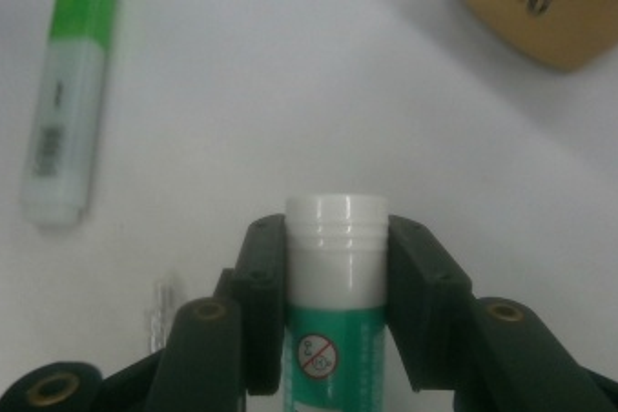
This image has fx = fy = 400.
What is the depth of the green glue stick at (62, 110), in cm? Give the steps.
Real size ≈ 2.4 cm
Edges: (37, 107), (96, 116)
Apparent size = √((96 - 37)² + (116 - 107)²) = 60 px
Depth = focal length · real size / apparent size = 400 · 2.4 / 60 = 16.0 cm
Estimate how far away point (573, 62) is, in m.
0.153
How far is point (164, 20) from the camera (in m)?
0.189
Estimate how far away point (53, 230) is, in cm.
16.8
